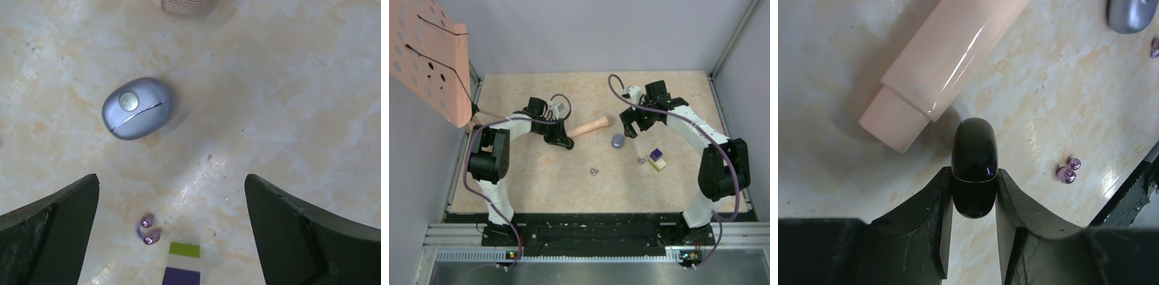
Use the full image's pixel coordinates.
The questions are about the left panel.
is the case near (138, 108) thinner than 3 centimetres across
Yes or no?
No.

